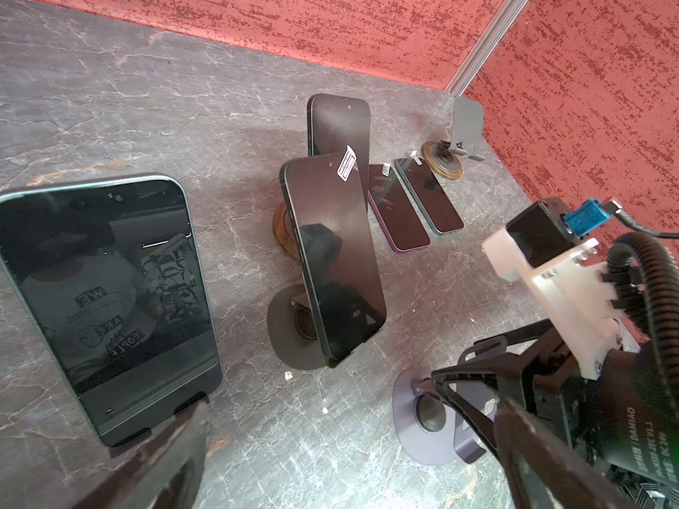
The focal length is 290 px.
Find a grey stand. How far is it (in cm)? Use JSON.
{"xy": [297, 350], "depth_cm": 27.0}
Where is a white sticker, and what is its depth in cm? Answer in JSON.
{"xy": [348, 161], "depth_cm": 23.3}
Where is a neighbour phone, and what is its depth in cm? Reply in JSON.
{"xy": [96, 250], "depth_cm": 13.3}
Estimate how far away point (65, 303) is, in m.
0.132
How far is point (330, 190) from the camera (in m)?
0.219
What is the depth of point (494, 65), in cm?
74.2
